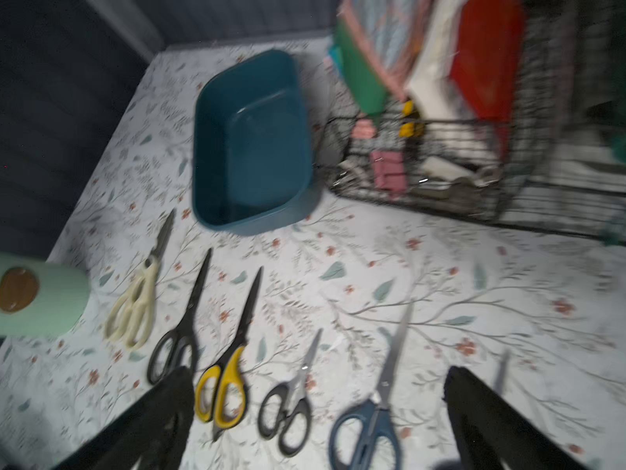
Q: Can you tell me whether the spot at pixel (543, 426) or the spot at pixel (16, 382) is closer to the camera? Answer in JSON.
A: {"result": "spot at pixel (543, 426)"}
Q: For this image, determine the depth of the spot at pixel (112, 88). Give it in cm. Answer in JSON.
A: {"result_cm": 59.9}
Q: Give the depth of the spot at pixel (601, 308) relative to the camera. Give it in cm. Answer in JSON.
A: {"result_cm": 22.1}
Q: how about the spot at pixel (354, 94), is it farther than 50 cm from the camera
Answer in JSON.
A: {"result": false}
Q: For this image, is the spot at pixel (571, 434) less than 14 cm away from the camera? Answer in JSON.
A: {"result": false}
